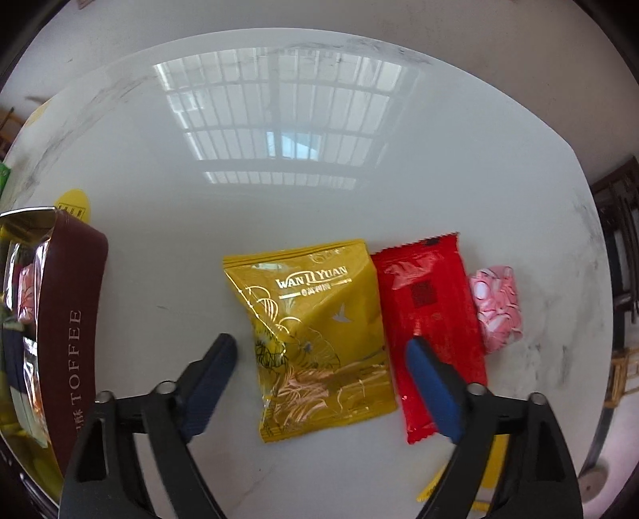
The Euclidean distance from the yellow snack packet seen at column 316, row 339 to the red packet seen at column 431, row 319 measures 6.0 centimetres.
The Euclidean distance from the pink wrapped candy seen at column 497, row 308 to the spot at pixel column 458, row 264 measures 3.5 centimetres.
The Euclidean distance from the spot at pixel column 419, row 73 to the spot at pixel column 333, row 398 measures 31.3 centimetres.
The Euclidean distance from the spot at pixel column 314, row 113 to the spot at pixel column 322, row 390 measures 18.2 centimetres.
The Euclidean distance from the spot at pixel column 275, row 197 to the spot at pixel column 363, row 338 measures 9.2 centimetres.
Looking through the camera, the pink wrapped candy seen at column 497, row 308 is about 10.9 centimetres away.
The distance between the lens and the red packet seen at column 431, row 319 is 11.5 centimetres.
